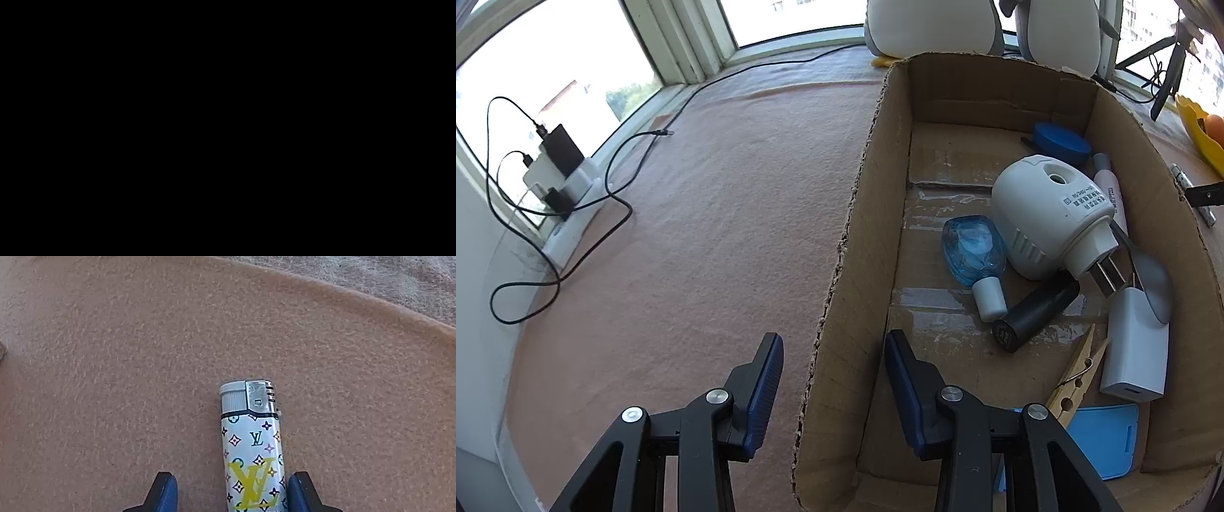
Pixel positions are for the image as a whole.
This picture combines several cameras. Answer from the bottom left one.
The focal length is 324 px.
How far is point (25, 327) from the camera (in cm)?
17.3
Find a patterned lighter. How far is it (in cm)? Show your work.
Pixel: (256, 484)
Edge pixels: (225, 486), (286, 480)
Size in pixels = √((286 - 225)² + (486 - 480)²) = 61 px
Real size ≈ 2.3 cm
Depth = focal length × real size / size in pixels = 324 × 2.3 / 61 = 12.2 cm
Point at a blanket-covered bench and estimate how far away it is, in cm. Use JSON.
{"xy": [126, 327], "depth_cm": 16.2}
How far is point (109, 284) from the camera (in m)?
0.176
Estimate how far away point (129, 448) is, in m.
0.138
